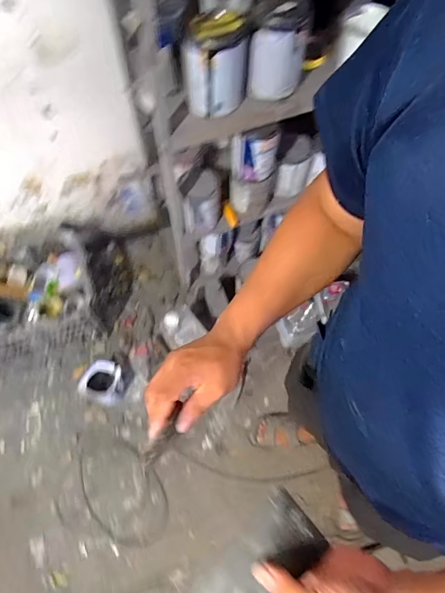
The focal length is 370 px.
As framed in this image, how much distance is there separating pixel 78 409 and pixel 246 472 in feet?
2.08

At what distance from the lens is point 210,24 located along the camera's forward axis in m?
0.66

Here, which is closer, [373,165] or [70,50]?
[373,165]

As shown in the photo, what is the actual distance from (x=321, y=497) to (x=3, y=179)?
141.1 centimetres

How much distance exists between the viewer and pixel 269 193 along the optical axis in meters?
1.05

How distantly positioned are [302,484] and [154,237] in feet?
3.58

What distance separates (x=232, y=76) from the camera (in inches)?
27.11

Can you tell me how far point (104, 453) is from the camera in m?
1.22

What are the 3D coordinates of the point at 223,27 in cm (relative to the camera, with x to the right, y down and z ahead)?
(0.0, -45.6, 65.6)

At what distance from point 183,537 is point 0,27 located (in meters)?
1.44

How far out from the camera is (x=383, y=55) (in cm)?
26.7

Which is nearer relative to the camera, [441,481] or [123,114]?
[441,481]

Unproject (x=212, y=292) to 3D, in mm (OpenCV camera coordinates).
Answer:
(-39, -13, 1384)

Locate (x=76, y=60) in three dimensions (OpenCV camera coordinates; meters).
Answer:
(-0.347, -0.554, 0.884)

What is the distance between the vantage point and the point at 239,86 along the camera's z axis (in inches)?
28.11

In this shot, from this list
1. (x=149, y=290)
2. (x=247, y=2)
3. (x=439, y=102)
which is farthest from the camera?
(x=149, y=290)

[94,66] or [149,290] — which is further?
[149,290]

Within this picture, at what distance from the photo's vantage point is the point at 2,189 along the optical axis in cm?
112.4

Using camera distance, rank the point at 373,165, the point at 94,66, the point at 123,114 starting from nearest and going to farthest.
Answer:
the point at 373,165, the point at 94,66, the point at 123,114

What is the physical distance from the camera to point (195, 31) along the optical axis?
64.8cm

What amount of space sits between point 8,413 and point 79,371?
0.929 ft

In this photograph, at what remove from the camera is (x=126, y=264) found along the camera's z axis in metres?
1.56

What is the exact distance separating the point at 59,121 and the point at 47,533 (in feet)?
4.00
